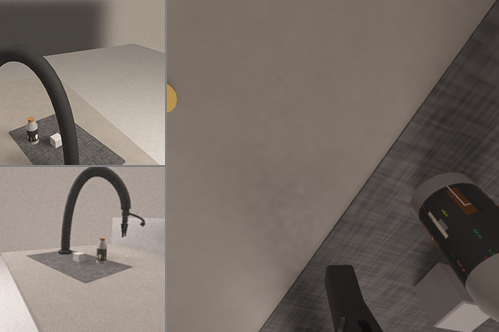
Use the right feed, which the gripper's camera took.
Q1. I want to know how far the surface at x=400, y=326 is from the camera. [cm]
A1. Around 41.6 cm.

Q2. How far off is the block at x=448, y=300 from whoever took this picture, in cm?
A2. Around 32.7 cm.

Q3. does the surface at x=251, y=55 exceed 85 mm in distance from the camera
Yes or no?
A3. Yes.

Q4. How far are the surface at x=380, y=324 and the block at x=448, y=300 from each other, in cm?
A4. Around 11.6 cm.

